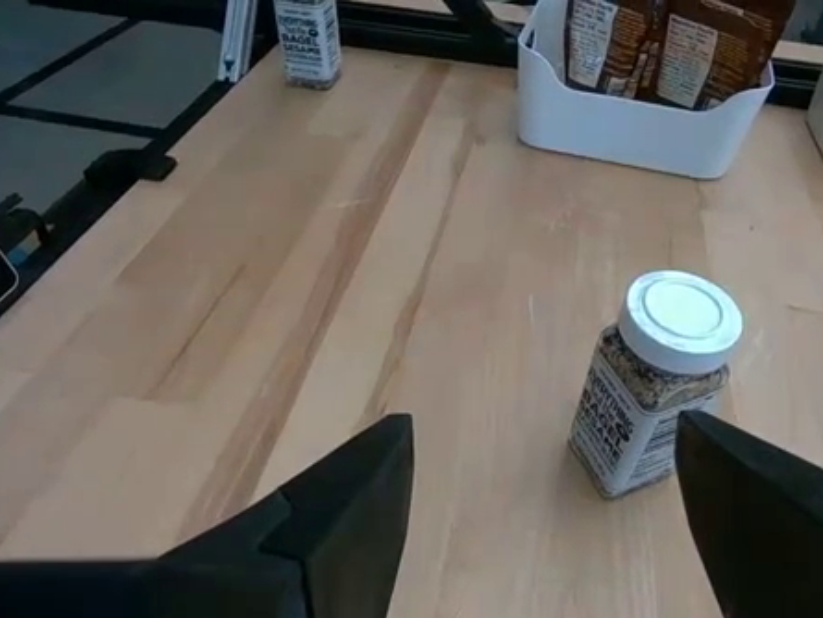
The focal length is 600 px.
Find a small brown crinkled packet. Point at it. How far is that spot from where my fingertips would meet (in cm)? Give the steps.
Where the fingertips would meet: at (541, 437), depth ≈ 10.9 cm
Small brown crinkled packet: at (670, 52), depth ≈ 45.4 cm
Ahead = object depth - fingertip depth = 45.4 - 10.9 = 34.5 cm
Right of the fingertips ≈ 13.2 cm
Down from the fingertips ≈ -23.5 cm
Distance = sqrt(ahead^2 + right^2 + down^2) = sqrt(34.5^2 + 13.2^2 + (-23.5)^2) = 43.8 cm
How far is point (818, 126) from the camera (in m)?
0.55
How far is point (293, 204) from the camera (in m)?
0.43
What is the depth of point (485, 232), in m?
0.42
